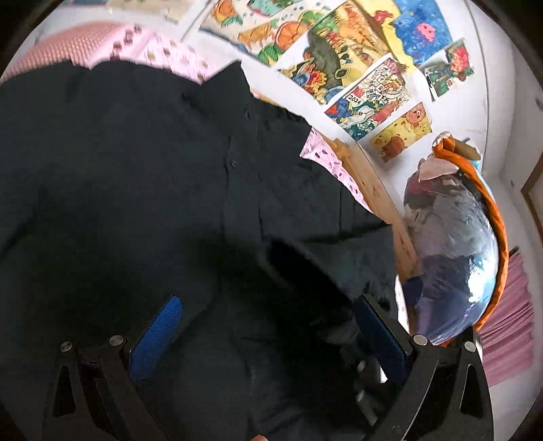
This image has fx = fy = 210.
Query: How far back from the lens is the large black jacket located at (143, 176) in cm? Roughly is fine. Reply in plain English.
Result: It's roughly 17 cm from the lens.
Query: Estimate the camera's range to the surface at (320, 127). Report lengths in cm. Roughly is fine. Reply in plain English.
Result: 73 cm, roughly.
Query: depth from camera for the surface at (432, 154)
Report lengths in cm. Roughly is fine. Reply in plain English.
Result: Maybe 53 cm.
Query: is the surface at (174, 234) closer than 34 cm to the camera
Result: yes
Query: distance camera the surface at (172, 243)
Report lengths in cm. Roughly is fine. Reply in plain English.
Result: 17 cm from the camera.
